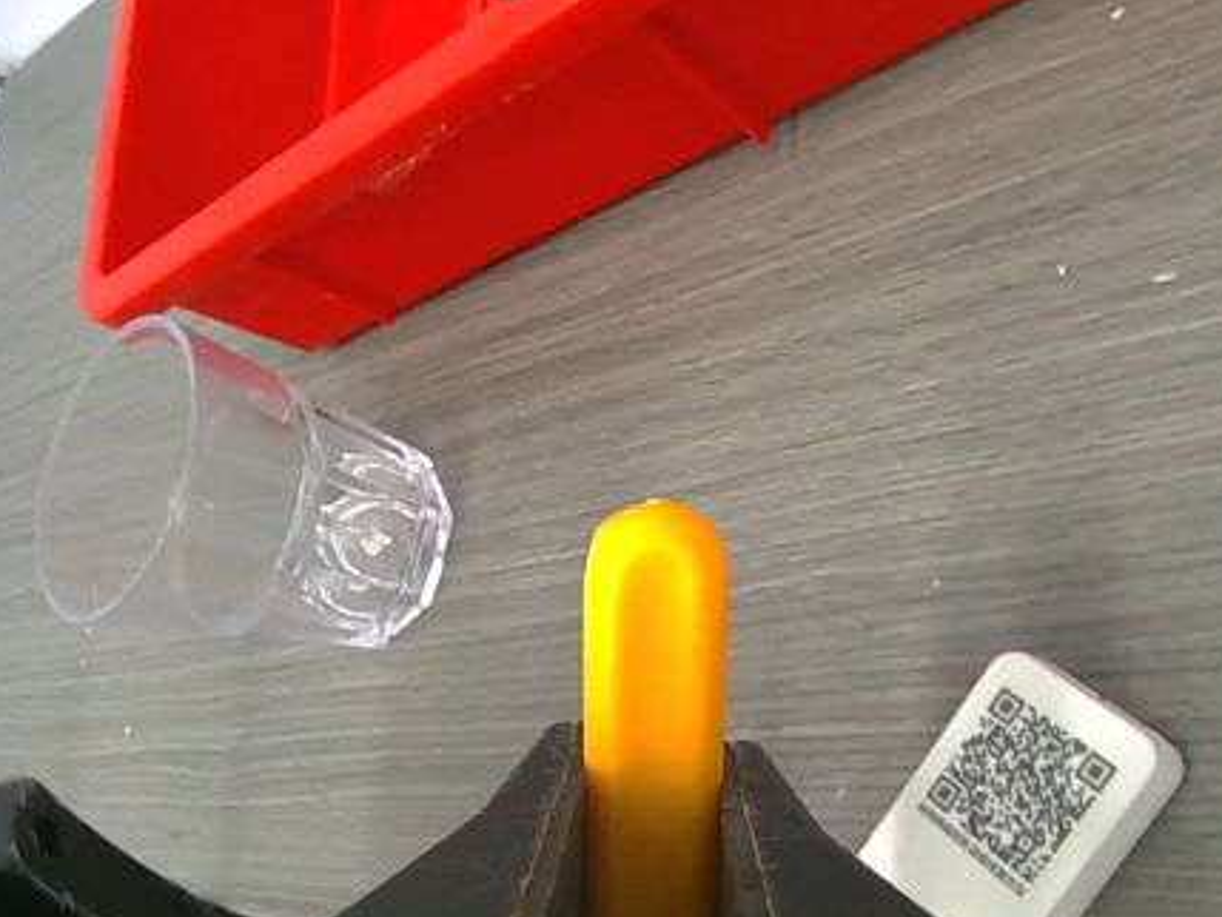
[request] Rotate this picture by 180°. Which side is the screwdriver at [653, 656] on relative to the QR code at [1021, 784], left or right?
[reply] right
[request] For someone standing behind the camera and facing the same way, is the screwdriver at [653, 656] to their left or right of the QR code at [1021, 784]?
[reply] left
